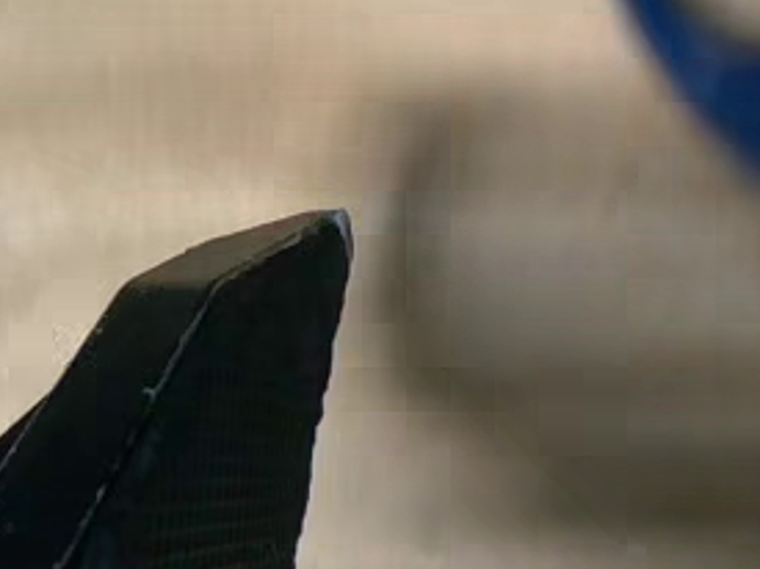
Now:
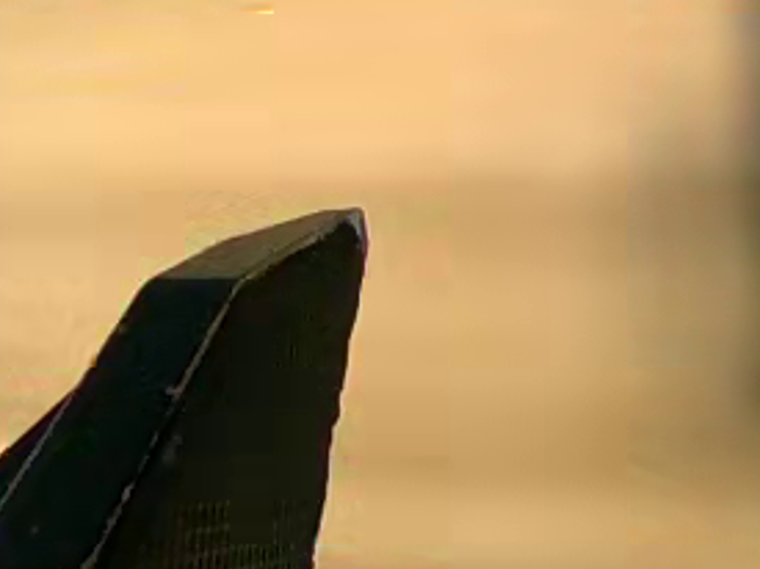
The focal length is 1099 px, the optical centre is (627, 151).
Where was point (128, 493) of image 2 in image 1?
on the gripper
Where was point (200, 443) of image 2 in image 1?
on the gripper
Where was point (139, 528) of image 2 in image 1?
on the gripper
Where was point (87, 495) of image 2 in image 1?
on the gripper
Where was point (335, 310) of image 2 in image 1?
on the gripper
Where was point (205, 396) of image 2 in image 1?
on the gripper
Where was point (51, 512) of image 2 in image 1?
on the gripper
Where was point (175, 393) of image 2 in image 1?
on the gripper
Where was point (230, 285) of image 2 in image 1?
on the gripper
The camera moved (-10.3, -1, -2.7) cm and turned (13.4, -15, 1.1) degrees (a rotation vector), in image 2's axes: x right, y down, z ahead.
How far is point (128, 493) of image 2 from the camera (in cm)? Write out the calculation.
Match in image 1: it moves with the camera, so can't triangulate
Depth by eye ≈ 6.1 cm
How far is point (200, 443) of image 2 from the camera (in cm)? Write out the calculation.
Match in image 1: it moves with the camera, so can't triangulate
Depth by eye ≈ 6.8 cm
